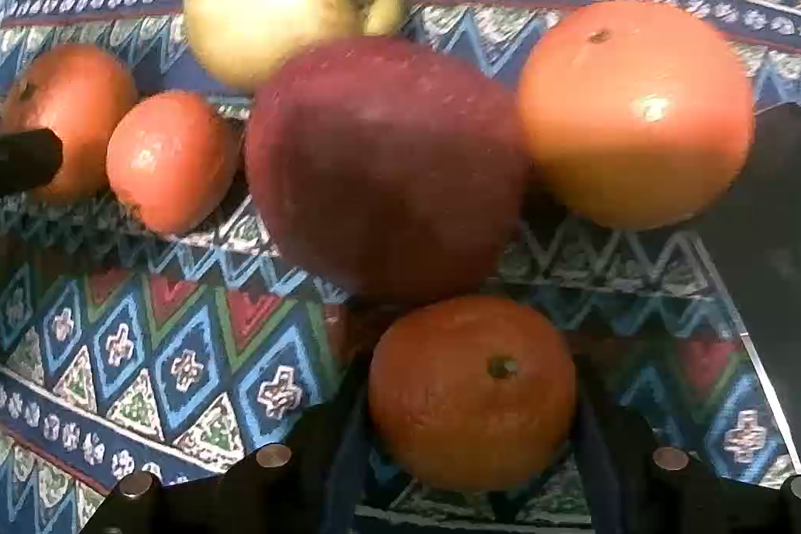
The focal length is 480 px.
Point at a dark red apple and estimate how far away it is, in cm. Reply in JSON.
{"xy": [384, 166], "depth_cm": 9.1}
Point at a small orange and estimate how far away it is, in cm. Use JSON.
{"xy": [473, 391], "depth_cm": 8.7}
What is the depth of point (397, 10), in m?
0.136
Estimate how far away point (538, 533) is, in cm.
11.4
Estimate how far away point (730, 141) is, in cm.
10.0
